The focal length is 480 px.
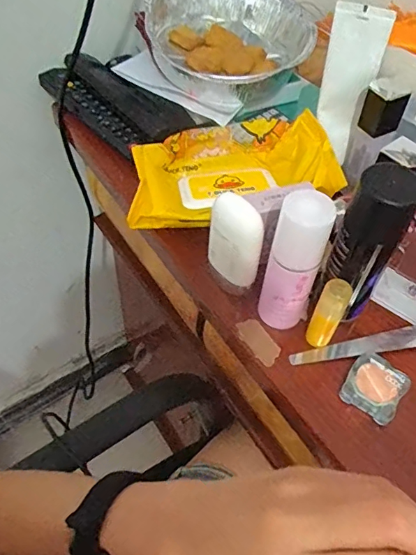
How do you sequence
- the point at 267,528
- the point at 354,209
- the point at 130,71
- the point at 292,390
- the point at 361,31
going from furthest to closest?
the point at 130,71
the point at 361,31
the point at 292,390
the point at 354,209
the point at 267,528

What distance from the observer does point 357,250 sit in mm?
349

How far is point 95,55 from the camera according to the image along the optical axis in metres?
0.61

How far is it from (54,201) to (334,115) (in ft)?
1.61

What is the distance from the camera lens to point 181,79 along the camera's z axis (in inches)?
19.41

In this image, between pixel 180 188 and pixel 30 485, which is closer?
pixel 30 485

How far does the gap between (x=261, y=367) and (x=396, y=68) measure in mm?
414

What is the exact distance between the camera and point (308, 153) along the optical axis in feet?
1.57

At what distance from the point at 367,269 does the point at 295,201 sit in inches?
3.25

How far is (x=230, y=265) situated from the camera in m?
0.39

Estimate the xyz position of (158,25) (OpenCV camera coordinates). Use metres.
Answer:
(-0.056, -0.284, 0.541)

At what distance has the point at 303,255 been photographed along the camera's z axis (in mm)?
336

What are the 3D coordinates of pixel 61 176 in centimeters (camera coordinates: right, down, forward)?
(-22.9, -15.7, 75.6)

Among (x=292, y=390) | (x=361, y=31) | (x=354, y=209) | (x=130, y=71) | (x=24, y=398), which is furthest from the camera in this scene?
(x=24, y=398)

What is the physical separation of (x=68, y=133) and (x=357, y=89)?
1.048 feet

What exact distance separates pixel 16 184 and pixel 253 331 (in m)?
0.49

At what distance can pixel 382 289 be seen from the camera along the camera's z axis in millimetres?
436

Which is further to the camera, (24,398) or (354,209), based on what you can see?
(24,398)

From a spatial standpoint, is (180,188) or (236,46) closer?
(180,188)

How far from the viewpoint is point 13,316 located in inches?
36.42

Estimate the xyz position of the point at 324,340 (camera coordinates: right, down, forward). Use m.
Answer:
(0.096, 0.051, 0.390)

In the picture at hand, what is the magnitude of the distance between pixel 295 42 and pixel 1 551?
0.57 m

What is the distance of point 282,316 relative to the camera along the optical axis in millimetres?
388
